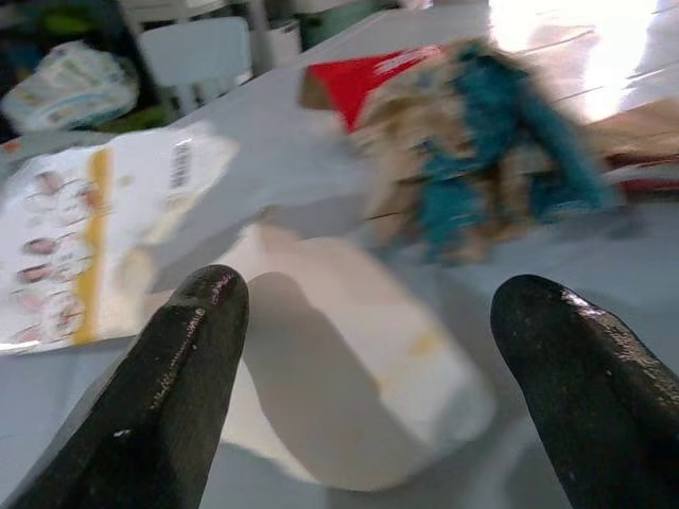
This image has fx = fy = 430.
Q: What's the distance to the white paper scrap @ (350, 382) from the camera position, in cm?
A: 9.8cm from the camera.
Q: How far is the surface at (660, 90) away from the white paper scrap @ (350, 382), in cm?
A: Estimated: 27.0cm.
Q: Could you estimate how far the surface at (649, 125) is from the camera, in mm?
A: 190mm from the camera.
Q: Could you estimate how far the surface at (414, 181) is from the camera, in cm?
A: That's 13.6cm.
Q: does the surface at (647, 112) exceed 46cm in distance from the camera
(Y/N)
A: N
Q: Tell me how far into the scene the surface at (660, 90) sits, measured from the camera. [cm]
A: Its depth is about 25.2cm.
